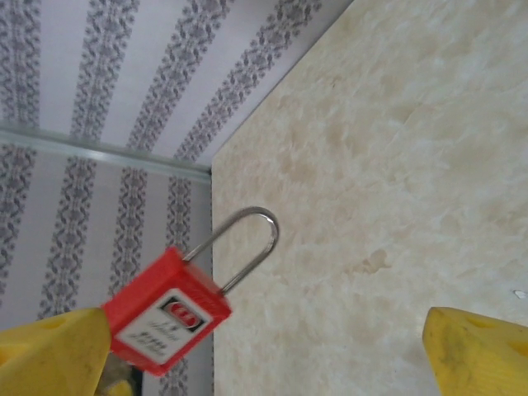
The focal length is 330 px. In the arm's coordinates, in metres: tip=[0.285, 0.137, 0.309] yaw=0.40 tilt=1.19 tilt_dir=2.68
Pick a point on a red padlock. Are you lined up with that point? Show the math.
Red padlock: pixel (166, 311)
Spot straight below the gripper: right of the picture
Error right in the picture ≈ -0.059 m
Error up in the picture ≈ 0.004 m
Picture right, in the arm's axes = (cos(yaw), sin(yaw)) = (cos(0.40), sin(0.40)) = (0.921, 0.389)
Picture up, in the arm's axes = (-sin(yaw), cos(yaw)) = (-0.389, 0.921)
Move = error right × picture right + error up × picture up = -0.059 × (0.921, 0.389) + 0.004 × (-0.389, 0.921) = (-0.056, -0.019) m
New position = tip + move = (0.285, 0.137) + (-0.056, -0.019) = (0.229, 0.118) m
Length of the move = √((-0.056)² + (-0.019)²) = 0.059 m
Lined up (within 0.02 m)? 0.059 ≥ 0.02, so no
